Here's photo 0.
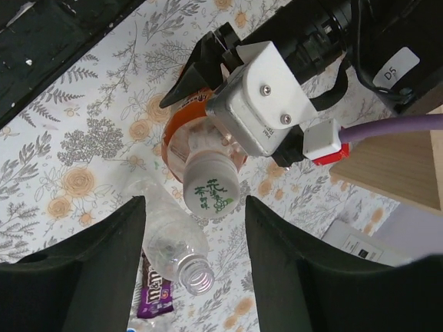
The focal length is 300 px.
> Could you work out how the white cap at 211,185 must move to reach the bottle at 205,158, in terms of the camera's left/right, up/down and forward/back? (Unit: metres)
0.003 to the left, 0.014 up and 0.009 forward
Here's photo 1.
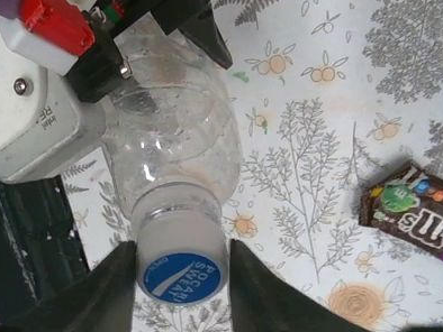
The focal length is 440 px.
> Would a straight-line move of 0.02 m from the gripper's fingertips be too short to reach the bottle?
yes
